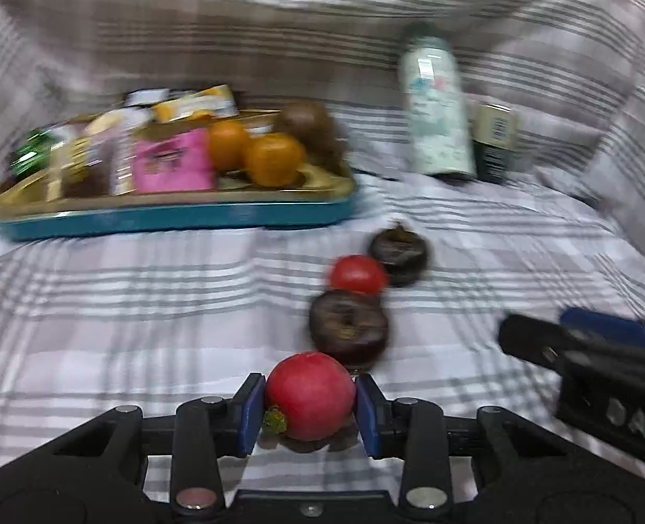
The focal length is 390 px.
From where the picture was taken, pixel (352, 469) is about 14.9 cm away.
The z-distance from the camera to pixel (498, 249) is 30.8 cm.
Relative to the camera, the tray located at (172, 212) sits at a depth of 25.4 cm.
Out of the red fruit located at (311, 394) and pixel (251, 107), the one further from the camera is pixel (251, 107).
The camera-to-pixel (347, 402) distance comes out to 13.7 cm.
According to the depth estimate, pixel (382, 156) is 40.7 cm from the camera.
